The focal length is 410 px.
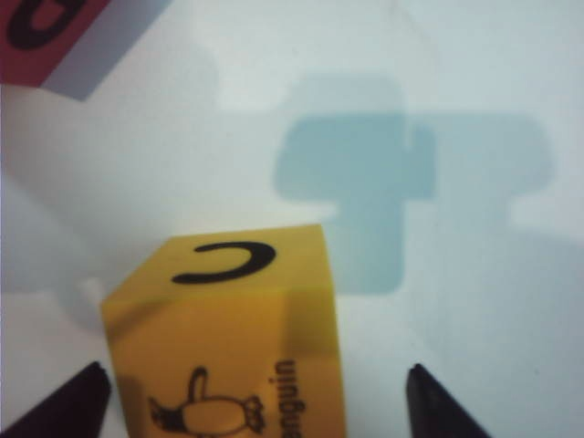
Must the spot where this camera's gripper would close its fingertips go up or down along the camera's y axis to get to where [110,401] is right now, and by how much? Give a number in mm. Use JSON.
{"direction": "down", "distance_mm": 27}

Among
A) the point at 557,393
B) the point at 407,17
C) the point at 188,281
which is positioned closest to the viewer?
the point at 188,281

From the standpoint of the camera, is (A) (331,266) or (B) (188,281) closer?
(B) (188,281)

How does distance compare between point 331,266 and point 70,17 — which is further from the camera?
point 331,266

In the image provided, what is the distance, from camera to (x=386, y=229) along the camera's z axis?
0.427 ft

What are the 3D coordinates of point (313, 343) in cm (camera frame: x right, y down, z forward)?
(0.3, 2.6, 8.7)

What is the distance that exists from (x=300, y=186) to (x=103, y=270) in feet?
0.230

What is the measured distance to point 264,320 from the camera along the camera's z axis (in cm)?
8.6

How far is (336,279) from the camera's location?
13.4 centimetres

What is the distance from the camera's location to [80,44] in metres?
0.120

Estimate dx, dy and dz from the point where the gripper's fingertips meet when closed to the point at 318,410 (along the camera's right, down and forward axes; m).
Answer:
(0.013, 0.005, -0.005)

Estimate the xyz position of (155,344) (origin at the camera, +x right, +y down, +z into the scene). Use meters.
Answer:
(-0.030, 0.027, 0.088)

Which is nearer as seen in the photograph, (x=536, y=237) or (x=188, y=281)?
(x=188, y=281)

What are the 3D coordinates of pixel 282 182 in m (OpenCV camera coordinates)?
(-0.005, -0.011, 0.128)

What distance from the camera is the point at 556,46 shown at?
117 millimetres

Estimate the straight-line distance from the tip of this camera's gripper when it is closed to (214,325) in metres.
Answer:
0.019

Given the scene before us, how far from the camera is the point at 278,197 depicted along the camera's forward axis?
129 mm

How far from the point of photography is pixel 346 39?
118 millimetres

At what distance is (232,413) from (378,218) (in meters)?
0.070

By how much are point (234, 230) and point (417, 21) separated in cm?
8.1

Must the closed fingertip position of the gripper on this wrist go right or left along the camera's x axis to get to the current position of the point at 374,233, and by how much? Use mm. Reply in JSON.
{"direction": "right", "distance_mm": 33}

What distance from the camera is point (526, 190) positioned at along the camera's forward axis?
126 millimetres

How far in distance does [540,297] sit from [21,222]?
16.8 centimetres

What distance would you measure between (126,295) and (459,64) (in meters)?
0.107

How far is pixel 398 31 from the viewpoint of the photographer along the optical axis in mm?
117

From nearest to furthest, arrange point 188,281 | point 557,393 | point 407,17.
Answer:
point 188,281
point 407,17
point 557,393

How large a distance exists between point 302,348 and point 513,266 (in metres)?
0.081
